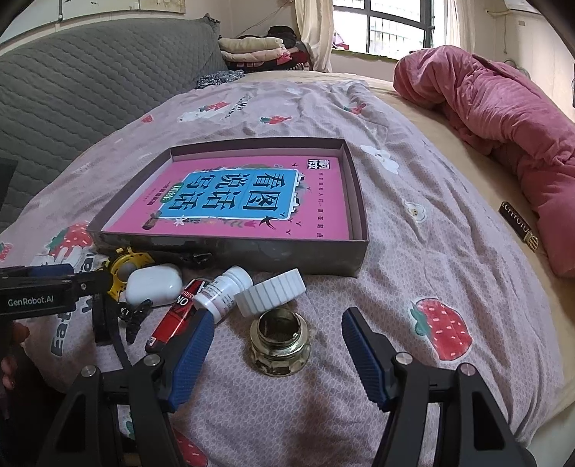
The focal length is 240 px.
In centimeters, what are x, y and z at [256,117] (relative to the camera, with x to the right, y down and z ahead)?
(-7.3, -28.3, 52.1)

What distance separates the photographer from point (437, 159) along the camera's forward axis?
1.271 feet

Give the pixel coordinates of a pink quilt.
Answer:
(512, 135)

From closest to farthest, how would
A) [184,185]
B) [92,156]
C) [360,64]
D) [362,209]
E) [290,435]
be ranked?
[290,435]
[362,209]
[184,185]
[92,156]
[360,64]

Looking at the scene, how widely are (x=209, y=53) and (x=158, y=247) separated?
1.709 meters

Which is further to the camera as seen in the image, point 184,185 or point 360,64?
point 360,64

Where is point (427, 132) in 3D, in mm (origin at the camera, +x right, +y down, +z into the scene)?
(384, -285, 522)

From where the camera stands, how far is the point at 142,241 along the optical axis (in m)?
0.195

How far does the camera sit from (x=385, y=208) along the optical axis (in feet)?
0.843

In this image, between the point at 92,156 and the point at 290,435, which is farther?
the point at 92,156

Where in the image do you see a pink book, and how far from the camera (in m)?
[240, 201], 0.266 m

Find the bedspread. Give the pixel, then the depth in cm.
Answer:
[415,273], 18.7 cm

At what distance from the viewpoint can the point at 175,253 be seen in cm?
19.9

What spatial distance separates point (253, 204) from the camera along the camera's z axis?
0.858ft

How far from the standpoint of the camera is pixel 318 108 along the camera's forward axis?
1.847 ft

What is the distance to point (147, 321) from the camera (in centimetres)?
16.5

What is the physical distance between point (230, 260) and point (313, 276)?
71 mm

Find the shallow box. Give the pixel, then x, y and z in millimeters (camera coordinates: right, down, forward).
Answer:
[243, 253], at (-35, 16, 187)

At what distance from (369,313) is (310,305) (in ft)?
0.154

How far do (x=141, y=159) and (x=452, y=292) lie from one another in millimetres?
547

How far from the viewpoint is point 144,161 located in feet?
1.292
